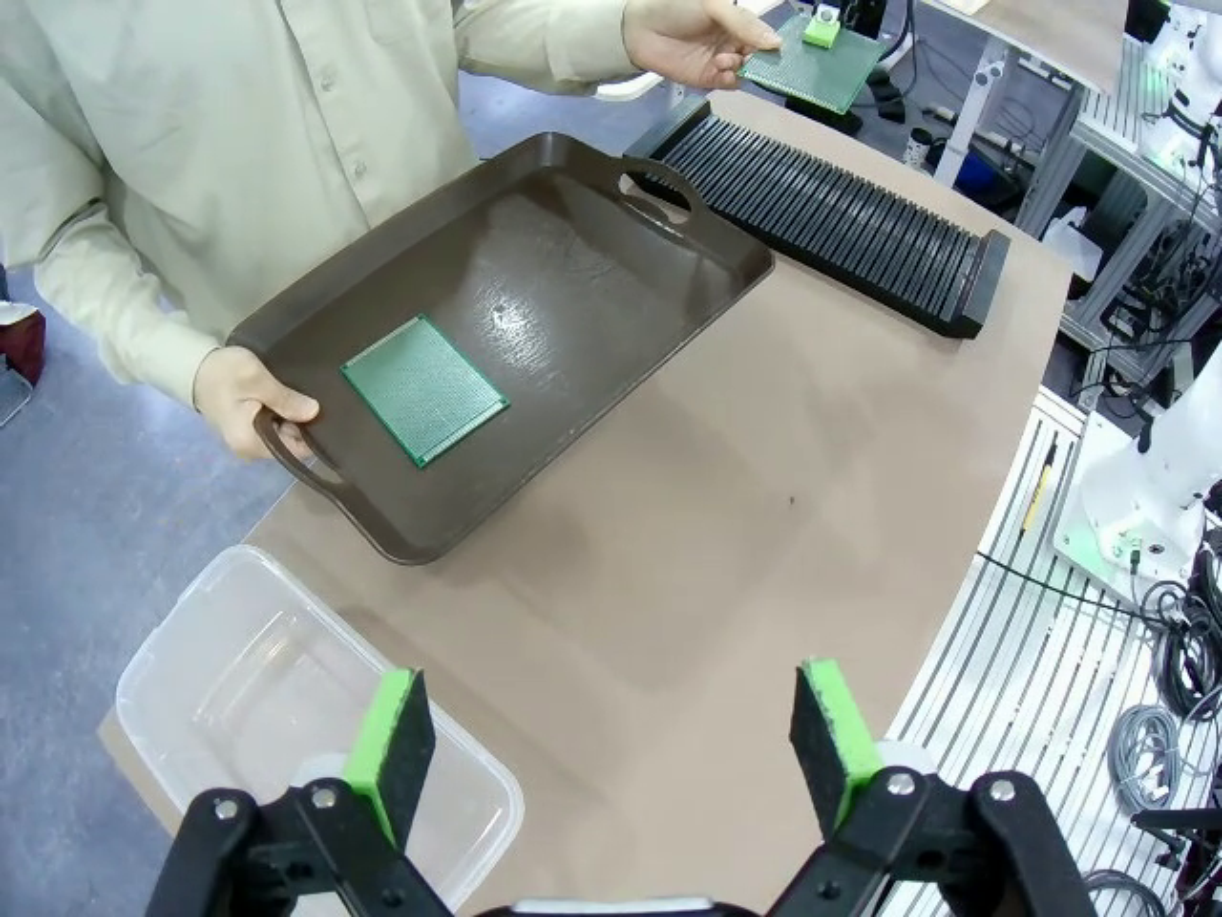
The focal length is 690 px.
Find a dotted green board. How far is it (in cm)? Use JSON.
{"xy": [426, 392], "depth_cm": 52.8}
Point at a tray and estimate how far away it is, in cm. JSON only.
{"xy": [566, 285], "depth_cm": 57.9}
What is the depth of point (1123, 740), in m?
0.626
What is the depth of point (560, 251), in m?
0.600
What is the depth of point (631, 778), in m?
0.525
